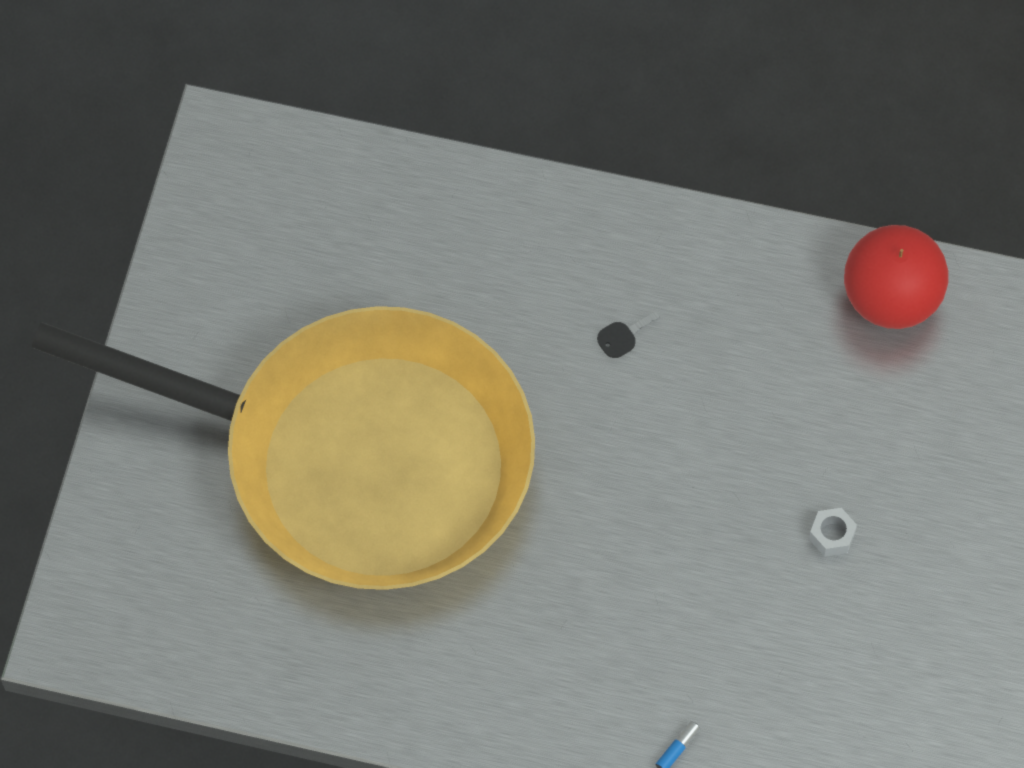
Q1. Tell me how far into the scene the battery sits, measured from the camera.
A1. 2.81m

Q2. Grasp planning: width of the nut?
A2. 0.03m

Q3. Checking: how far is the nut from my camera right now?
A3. 2.88m

